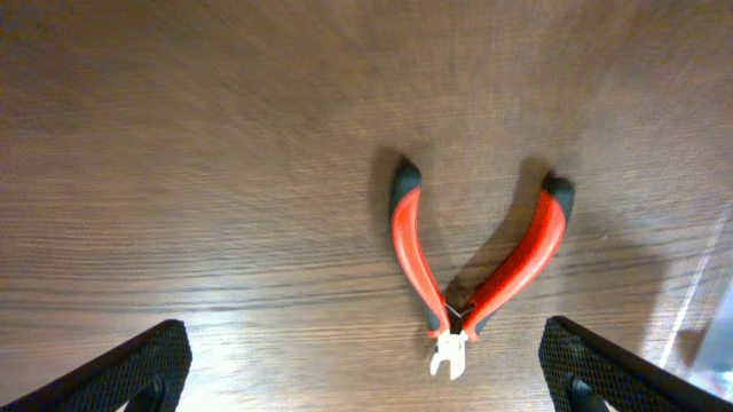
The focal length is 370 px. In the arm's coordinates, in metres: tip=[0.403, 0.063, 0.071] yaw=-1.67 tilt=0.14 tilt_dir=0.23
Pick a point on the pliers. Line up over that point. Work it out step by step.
Pliers: at (520, 269)
Where the gripper would land: (373, 227)
Error right in the image ≈ 0.065 m
Error up in the image ≈ -0.014 m
Image right, in the arm's axes = (cos(yaw), sin(yaw)) = (cos(-1.67), sin(-1.67)) = (-0.099, -0.995)
Image up, in the arm's axes = (-sin(yaw), cos(yaw)) = (0.995, -0.099)
Move = error right × image right + error up × image up = 0.065 × (-0.099, -0.995) + (-0.014) × (0.995, -0.099) = (-0.020, -0.063) m
Goal = tip + move = (0.403, 0.063) + (-0.020, -0.063) = (0.383, 0.000) m
Distance to move = √((-0.020)² + (-0.063)²) = 0.066 m
Lined up already (within 0.02 m)? 0.066 ≥ 0.02, so no
